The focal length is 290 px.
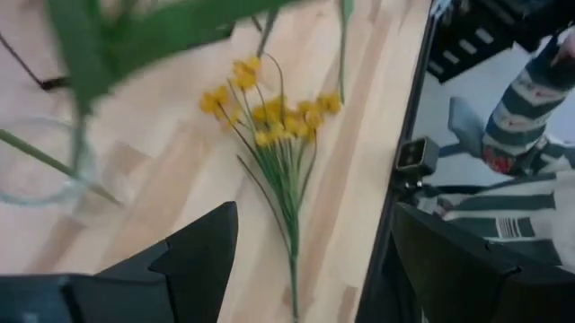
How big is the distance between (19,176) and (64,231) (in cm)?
6.3

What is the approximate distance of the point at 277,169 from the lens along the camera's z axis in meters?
0.363

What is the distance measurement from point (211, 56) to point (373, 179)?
290 mm

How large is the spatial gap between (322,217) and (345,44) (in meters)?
0.299

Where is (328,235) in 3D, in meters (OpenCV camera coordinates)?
(0.051, 0.094, 0.388)

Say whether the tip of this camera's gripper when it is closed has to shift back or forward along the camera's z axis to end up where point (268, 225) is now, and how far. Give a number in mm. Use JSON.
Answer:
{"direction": "forward", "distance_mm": 246}

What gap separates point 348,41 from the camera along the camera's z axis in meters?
0.497

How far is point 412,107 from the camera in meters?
0.533

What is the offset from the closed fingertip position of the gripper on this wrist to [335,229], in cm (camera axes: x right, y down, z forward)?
(5.2, 6.8, 28.6)

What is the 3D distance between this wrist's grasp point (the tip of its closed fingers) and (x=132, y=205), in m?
0.255

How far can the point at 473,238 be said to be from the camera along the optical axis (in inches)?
2.97

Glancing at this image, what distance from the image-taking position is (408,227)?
0.304 feet

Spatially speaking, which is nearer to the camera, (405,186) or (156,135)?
(156,135)

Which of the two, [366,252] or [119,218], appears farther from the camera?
[366,252]

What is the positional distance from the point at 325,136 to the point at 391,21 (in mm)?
315

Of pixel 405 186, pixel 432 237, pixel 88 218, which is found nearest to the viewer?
pixel 432 237

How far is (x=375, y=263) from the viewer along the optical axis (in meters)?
0.410

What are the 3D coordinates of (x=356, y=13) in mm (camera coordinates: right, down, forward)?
(120, -275, 525)

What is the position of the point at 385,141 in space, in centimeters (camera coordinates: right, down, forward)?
(15.8, -3.9, 47.8)

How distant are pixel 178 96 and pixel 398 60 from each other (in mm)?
411

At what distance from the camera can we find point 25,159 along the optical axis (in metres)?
0.267

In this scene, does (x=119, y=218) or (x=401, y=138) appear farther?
(x=401, y=138)

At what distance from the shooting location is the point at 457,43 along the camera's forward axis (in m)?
0.732

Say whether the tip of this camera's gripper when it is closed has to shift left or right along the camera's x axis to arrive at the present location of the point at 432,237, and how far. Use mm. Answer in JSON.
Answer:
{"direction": "right", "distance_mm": 29}

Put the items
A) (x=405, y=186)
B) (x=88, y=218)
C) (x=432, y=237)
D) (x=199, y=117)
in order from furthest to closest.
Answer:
(x=405, y=186), (x=199, y=117), (x=88, y=218), (x=432, y=237)

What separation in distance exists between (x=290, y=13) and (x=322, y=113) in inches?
6.67

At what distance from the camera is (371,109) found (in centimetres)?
48.3
